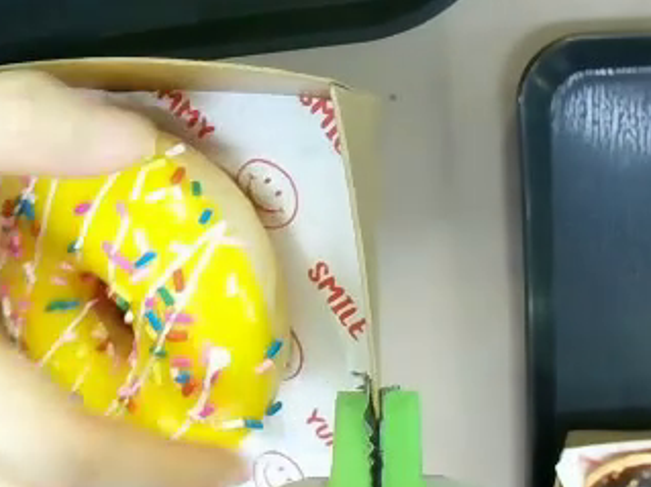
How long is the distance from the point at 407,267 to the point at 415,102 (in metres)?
0.090

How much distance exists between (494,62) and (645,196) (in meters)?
0.105

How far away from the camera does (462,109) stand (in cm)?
36.3

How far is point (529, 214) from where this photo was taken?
1.153 feet

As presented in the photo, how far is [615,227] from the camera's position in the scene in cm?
36.6

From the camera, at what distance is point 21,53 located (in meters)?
0.366

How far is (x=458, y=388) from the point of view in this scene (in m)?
0.418

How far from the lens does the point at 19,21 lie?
36.3 centimetres

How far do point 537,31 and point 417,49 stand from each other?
6.1 centimetres

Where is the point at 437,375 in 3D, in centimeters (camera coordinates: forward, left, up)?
(41.7, -6.4, -7.6)

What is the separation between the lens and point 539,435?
404 mm

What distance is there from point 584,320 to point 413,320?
0.095 m

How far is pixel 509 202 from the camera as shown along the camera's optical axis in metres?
0.376

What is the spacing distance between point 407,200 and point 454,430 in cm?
14.6

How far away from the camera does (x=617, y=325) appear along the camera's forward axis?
1.257ft

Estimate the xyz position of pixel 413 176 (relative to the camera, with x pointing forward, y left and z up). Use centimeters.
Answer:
(37.9, -4.5, 3.5)

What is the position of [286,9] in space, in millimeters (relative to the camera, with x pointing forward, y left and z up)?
(346, 19, 113)

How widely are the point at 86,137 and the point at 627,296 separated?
307 mm
